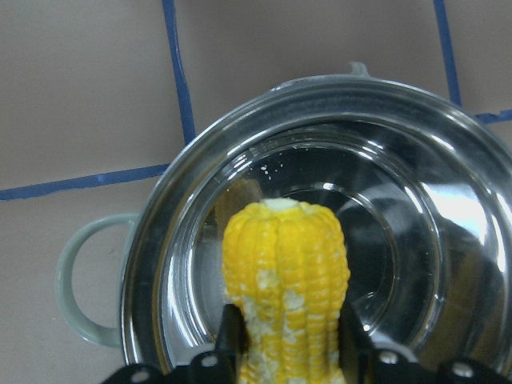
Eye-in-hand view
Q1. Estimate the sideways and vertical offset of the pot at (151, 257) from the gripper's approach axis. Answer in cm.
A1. left by 6.8 cm and up by 2.1 cm

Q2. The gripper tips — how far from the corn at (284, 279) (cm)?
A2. 2.9 cm

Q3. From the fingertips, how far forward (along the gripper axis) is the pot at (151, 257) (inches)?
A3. 1.3 in

